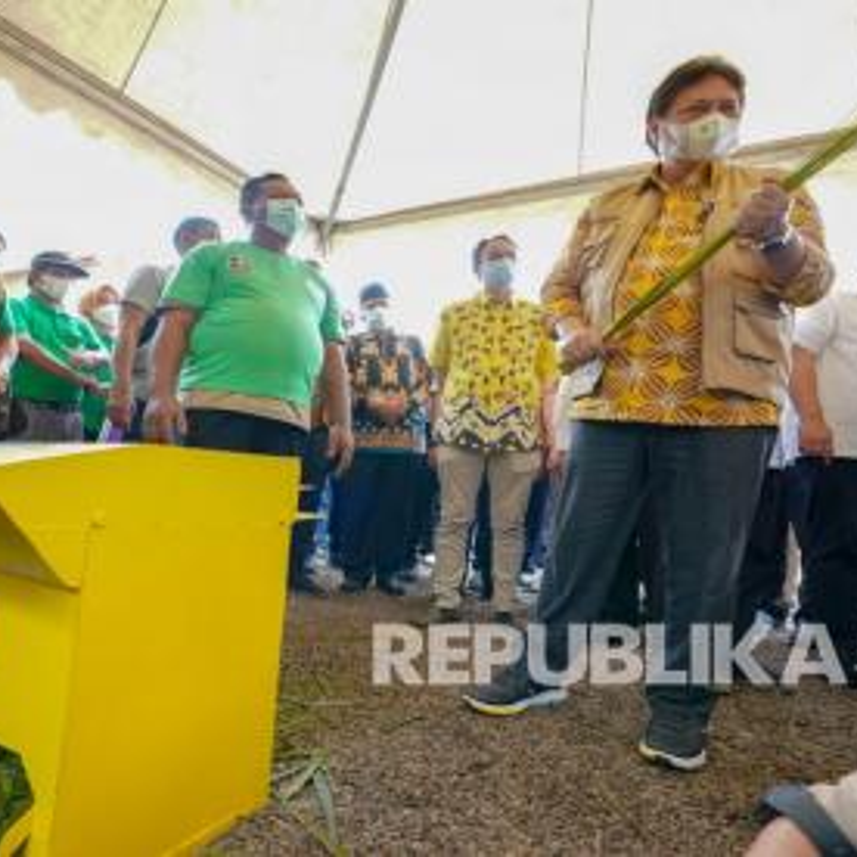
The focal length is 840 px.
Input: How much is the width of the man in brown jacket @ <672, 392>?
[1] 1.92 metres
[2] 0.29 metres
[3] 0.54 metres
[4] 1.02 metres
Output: [3] 0.54 metres
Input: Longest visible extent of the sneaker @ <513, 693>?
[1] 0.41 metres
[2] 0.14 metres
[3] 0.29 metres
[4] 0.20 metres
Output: [3] 0.29 metres
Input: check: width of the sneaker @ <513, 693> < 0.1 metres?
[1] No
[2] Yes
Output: [1] No
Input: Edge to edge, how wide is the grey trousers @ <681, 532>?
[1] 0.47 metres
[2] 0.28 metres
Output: [1] 0.47 metres
